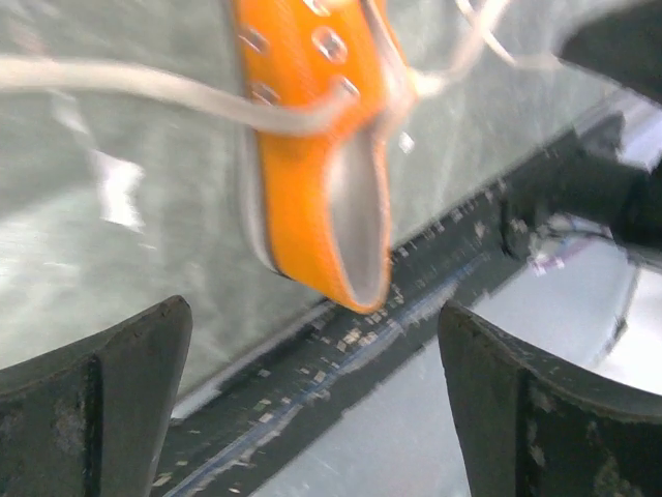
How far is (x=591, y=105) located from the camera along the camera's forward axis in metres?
0.428

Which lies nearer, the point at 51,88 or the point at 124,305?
the point at 51,88

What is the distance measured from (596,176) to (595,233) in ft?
0.174

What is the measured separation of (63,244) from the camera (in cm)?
18.6

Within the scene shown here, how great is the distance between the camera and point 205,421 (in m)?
0.275

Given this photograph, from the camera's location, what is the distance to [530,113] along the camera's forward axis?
1.205ft

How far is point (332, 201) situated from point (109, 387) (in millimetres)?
122

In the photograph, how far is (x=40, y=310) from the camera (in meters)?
0.191

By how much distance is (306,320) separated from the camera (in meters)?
0.297

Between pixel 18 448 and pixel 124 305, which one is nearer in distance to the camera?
pixel 18 448

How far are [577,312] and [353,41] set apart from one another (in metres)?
0.619

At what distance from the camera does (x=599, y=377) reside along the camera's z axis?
0.275 feet

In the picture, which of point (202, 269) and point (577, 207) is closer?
point (202, 269)

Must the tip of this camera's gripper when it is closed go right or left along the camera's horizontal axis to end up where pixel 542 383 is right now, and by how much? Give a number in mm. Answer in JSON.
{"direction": "right", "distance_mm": 44}

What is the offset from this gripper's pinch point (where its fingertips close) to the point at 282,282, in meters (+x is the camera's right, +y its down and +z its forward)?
(-0.023, 0.002, 0.121)

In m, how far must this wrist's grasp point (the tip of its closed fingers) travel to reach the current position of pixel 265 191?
0.073

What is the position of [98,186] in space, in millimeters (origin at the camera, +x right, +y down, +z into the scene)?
(-97, -26, 186)

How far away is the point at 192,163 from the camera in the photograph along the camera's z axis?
0.680ft

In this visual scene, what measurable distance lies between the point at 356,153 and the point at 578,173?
0.315m

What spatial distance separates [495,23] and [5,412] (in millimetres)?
334

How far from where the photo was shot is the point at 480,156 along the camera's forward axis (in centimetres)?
34.7

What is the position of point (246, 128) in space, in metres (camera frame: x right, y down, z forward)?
(-0.041, -0.058, 0.216)

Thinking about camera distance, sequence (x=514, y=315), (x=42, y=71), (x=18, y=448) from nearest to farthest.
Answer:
(x=18, y=448), (x=42, y=71), (x=514, y=315)

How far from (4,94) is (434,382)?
0.407 m

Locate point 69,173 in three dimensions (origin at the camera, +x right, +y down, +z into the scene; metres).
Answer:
(-0.105, -0.030, 0.178)

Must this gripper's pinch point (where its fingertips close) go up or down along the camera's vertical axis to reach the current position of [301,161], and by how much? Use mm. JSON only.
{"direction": "up", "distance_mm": 54}

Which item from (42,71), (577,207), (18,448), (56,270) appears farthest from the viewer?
(577,207)
